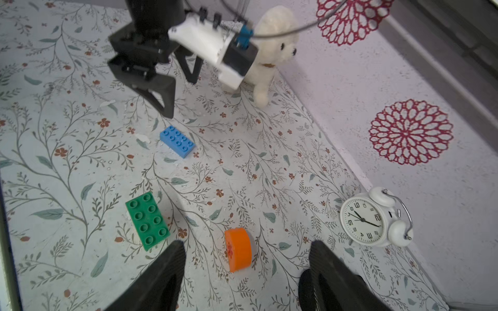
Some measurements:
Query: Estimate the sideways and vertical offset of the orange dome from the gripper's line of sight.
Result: Left by 0.6 inches, down by 7.2 inches.
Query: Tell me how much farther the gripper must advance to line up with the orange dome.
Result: 5.1 inches.
